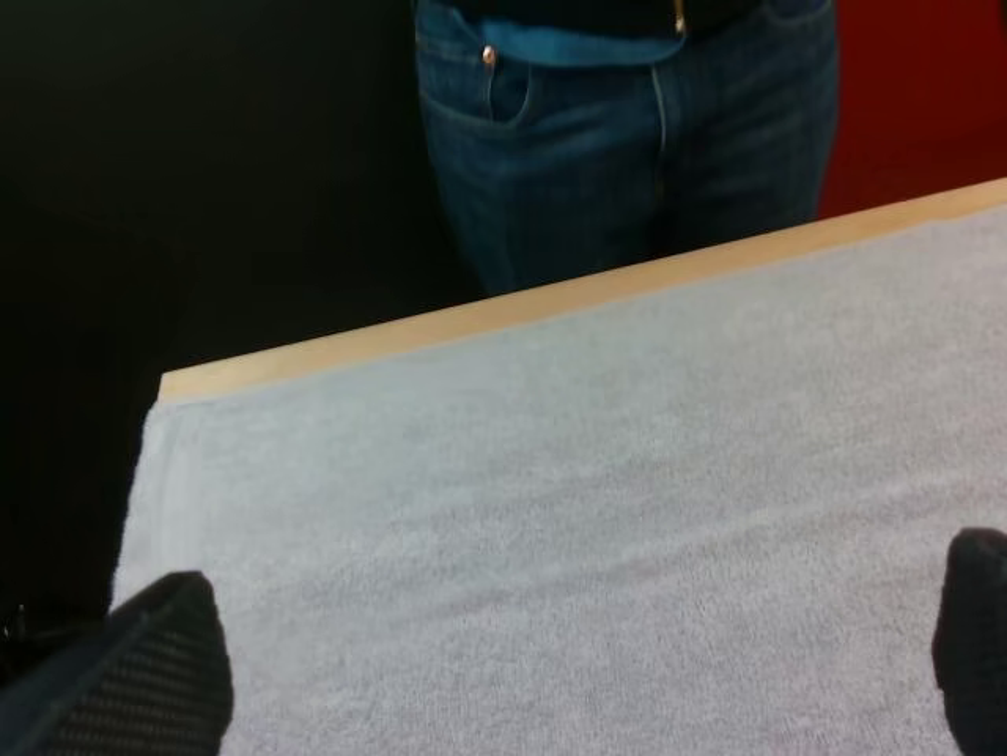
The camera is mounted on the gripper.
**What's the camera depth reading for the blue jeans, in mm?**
758 mm

